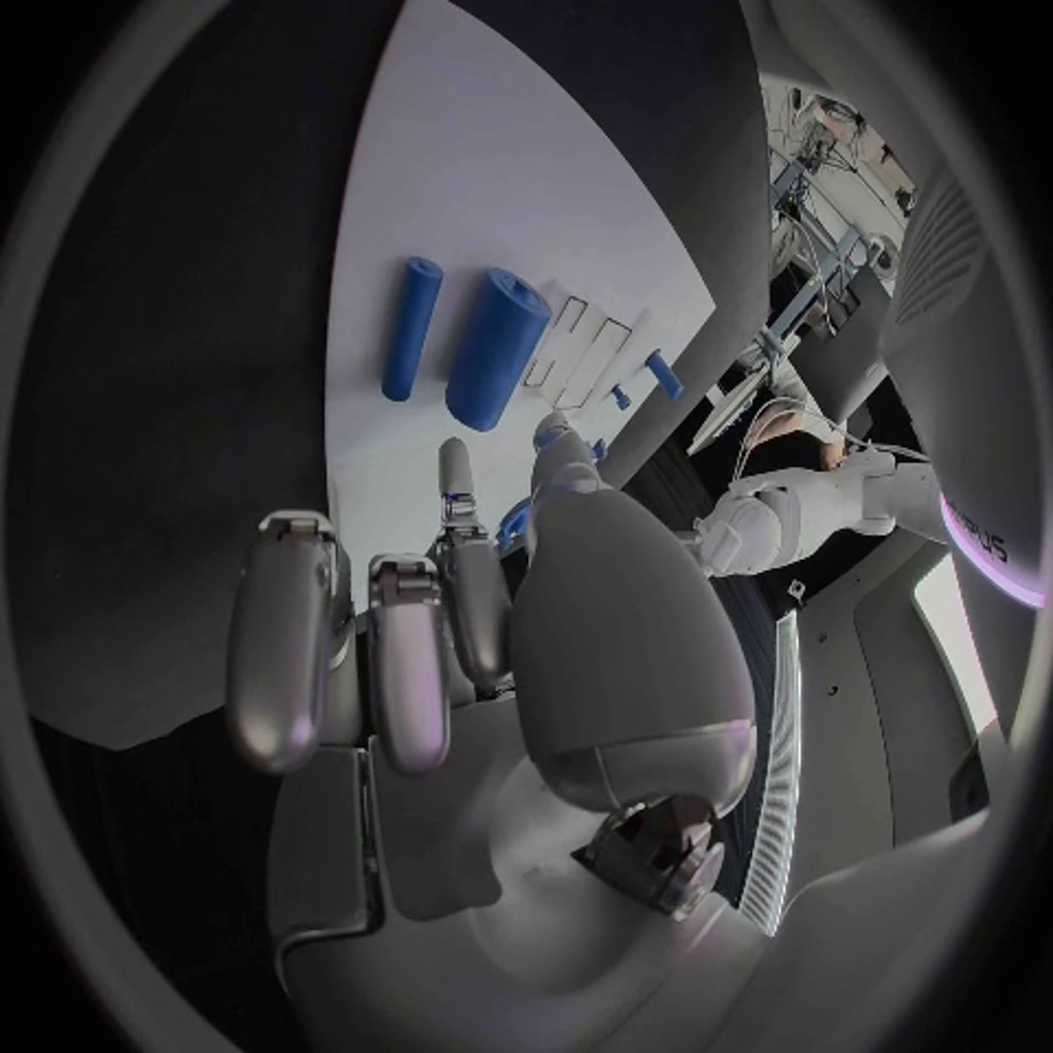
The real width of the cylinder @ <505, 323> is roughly 2.9 cm.
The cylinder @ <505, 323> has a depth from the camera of 11.2 cm.
